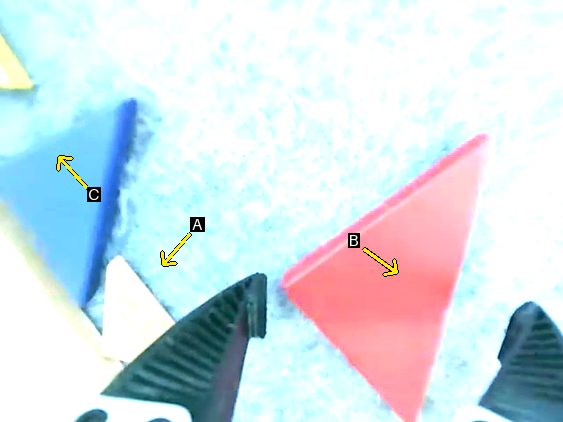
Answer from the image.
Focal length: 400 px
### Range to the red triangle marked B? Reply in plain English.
From the look of it, the red triangle marked B is 0.111 m from the camera.

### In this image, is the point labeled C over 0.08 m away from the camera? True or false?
true

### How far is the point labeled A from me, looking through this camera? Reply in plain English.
The distance from the camera to the point labeled A is 0.125 m.

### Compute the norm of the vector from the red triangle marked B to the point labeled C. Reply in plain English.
The vector from the red triangle marked B to the point labeled C has a length of 0.097 m.

